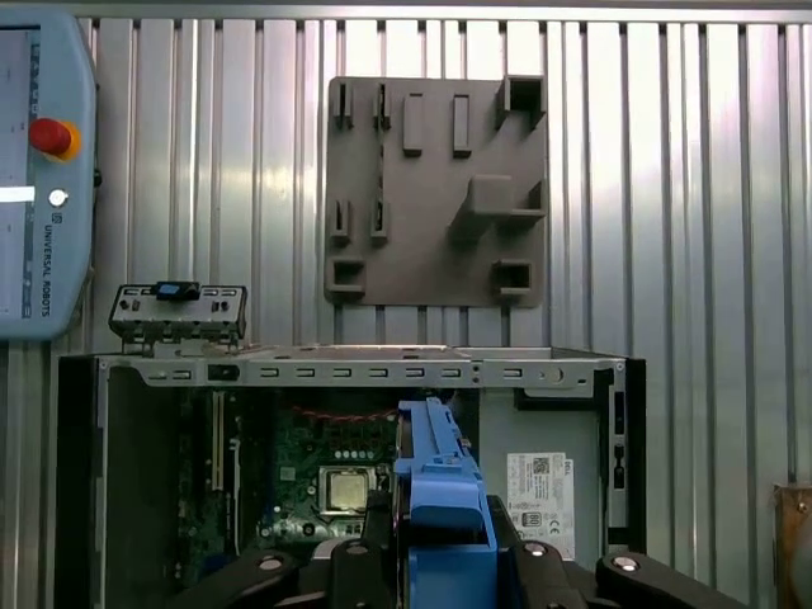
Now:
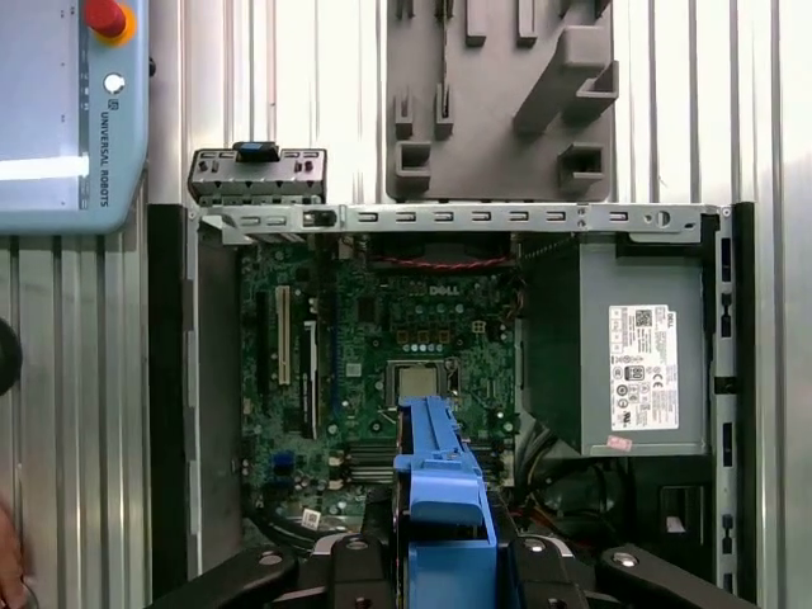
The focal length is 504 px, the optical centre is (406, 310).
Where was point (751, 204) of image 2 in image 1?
[643, 359]
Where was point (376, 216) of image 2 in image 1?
[277, 371]
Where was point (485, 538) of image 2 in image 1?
on the gripper
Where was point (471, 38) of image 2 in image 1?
[407, 151]
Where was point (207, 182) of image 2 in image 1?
[127, 320]
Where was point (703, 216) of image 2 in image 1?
[596, 372]
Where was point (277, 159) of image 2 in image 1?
[196, 297]
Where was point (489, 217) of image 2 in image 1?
[385, 374]
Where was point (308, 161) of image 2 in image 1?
[225, 301]
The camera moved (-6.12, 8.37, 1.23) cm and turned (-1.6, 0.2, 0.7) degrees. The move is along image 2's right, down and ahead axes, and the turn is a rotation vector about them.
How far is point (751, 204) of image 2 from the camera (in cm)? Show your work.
Same point in image 1: (643, 359)
Lens distortion: small
With the camera's turn undone = (643, 359) rotated by (1.6, -0.2, -0.7) degrees = (641, 342)
Disparity in y = 342 − 204 = 138 px
Pixels from centre = 342 − 310 = 32 px
Depth = (focal length × move down − pixels from centre × move ahead) / disparity = (504 × 8.37 − 32 × 1.23) / 138 = (4218.48 − 39.36) / 138 = 4179.12 / 138 = 30.3 cm
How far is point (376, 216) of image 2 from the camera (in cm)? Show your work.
Same point in image 1: (277, 371)
Lens distortion: small
With the camera's turn undone = (277, 371) rotated by (1.6, -0.2, -0.7) degrees = (276, 358)
Disparity in y = 358 − 216 = 142 px
Pixels from centre = 358 − 310 = 48 px
Depth = (focal length × move down − pixels from centre × move ahead) / disparity = (504 × 8.37 − 48 × 1.23) / 142 = (4218.48 − 59.04) / 142 = 4159.44 / 142 = 29.3 cm
